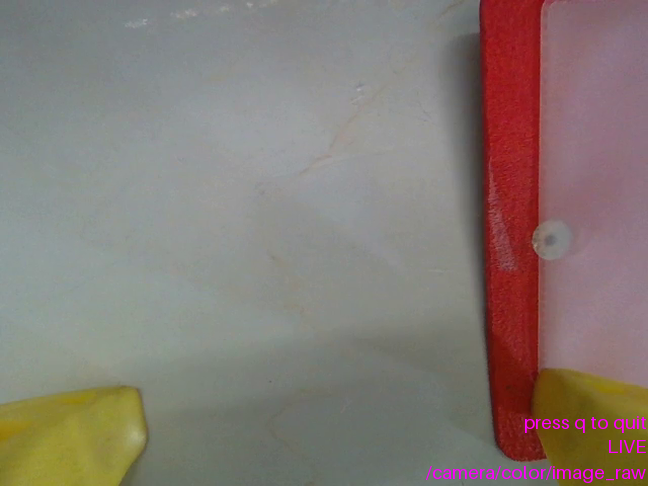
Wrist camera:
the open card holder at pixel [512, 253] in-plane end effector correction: 4 centimetres right, 3 centimetres up
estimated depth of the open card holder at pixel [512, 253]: 9 centimetres
